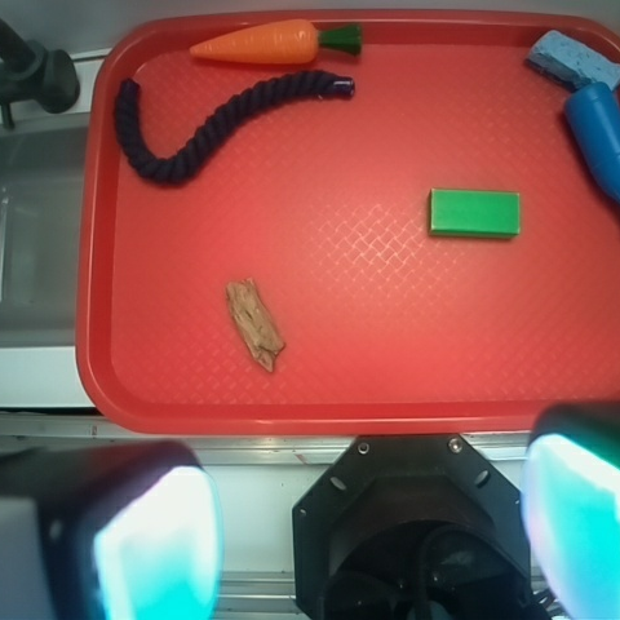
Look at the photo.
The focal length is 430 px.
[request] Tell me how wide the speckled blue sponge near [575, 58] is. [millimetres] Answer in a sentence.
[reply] It's about 29 millimetres across.
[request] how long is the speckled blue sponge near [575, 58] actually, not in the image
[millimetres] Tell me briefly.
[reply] Around 66 millimetres long.
